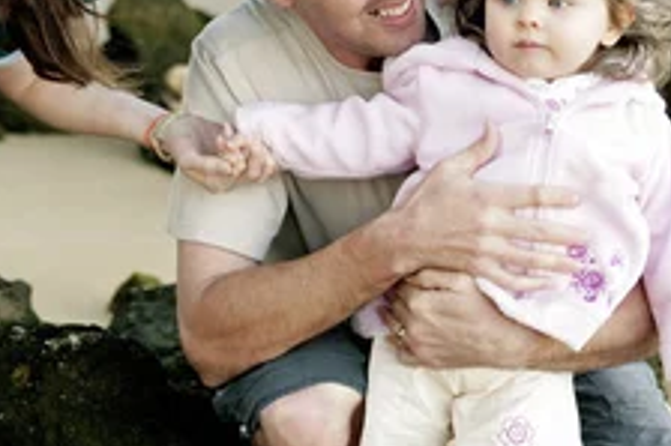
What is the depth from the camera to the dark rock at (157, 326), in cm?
471.1
